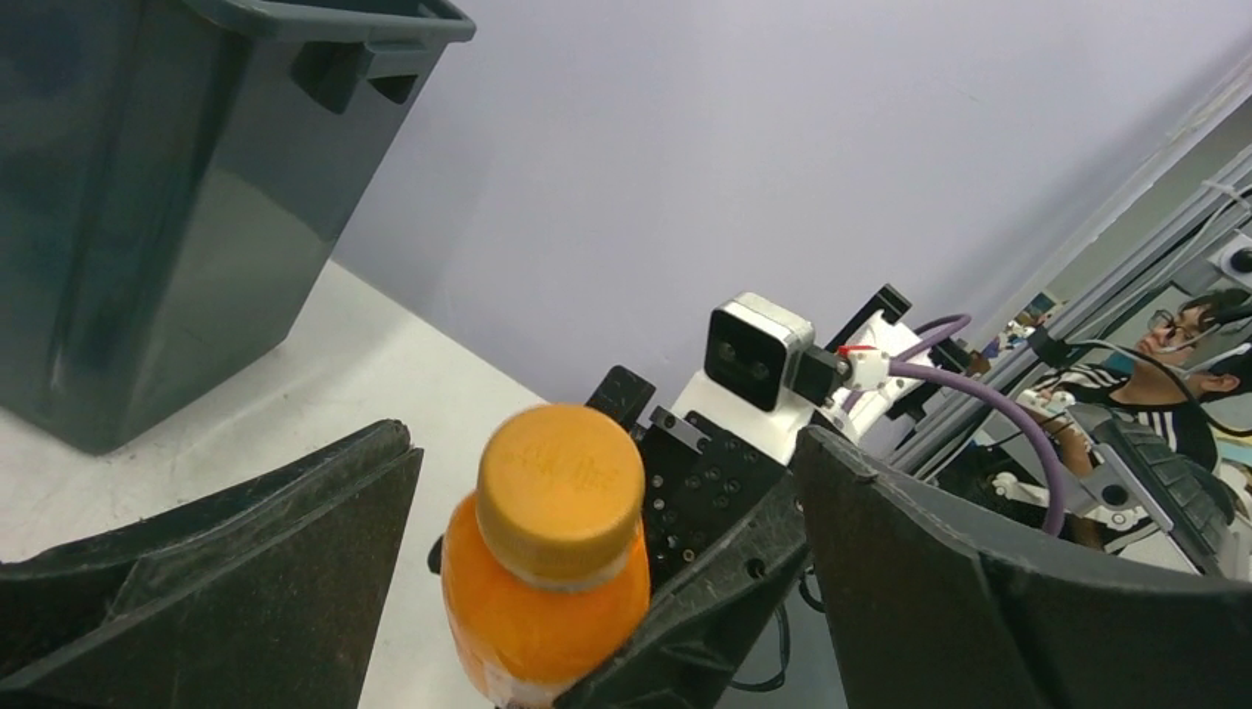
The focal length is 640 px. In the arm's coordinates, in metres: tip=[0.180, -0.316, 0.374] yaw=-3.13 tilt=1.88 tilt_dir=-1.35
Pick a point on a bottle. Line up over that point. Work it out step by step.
Bottle: pixel (545, 553)
Where the gripper would land: (585, 453)
Error right in the image ≈ 0.001 m
Error up in the image ≈ -0.019 m
Image right, in the arm's axes = (cos(yaw), sin(yaw)) = (cos(-3.13), sin(-3.13)) = (-1.000, -0.012)
Image up, in the arm's axes = (-sin(yaw), cos(yaw)) = (0.012, -1.000)
Move = error right × image right + error up × image up = 0.001 × (-1.000, -0.012) + (-0.019) × (0.012, -1.000) = (-0.001, 0.019) m
Target = tip + move = (0.180, -0.316) + (-0.001, 0.019) = (0.179, -0.297) m
Distance to move = √((-0.001)² + 0.019²) = 0.019 m
Lined up to begin with (within 0.02 m)? 0.019 < 0.02, so yes
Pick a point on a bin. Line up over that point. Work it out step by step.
Bin: pixel (201, 114)
Where the gripper would land: (585, 453)
Error right in the image ≈ -0.186 m
Error up in the image ≈ 0.189 m
Image right, in the arm's axes = (cos(yaw), sin(yaw)) = (cos(-3.13), sin(-3.13)) = (-1.000, -0.012)
Image up, in the arm's axes = (-sin(yaw), cos(yaw)) = (0.012, -1.000)
Move = error right × image right + error up × image up = -0.186 × (-1.000, -0.012) + 0.189 × (0.012, -1.000) = (0.188, -0.187) m
Target = tip + move = (0.180, -0.316) + (0.188, -0.187) = (0.368, -0.503) m
Distance to move = √(0.188² + (-0.187)²) = 0.265 m
Lined up to begin with (within 0.02 m)? 0.265 ≥ 0.02, so no
